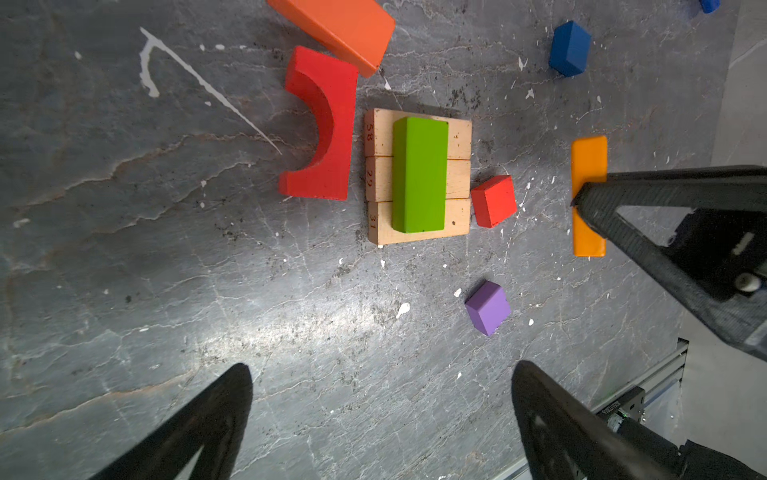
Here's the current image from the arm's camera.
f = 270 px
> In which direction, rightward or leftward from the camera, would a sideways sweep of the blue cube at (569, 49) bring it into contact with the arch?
leftward
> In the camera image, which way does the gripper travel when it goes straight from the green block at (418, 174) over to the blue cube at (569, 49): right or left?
right
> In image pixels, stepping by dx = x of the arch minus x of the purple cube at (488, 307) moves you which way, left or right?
left
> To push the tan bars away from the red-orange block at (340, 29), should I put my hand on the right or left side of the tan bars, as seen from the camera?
left
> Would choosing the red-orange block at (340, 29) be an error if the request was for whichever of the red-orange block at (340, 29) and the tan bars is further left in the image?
no
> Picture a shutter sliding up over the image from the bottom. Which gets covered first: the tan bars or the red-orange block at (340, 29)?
the tan bars
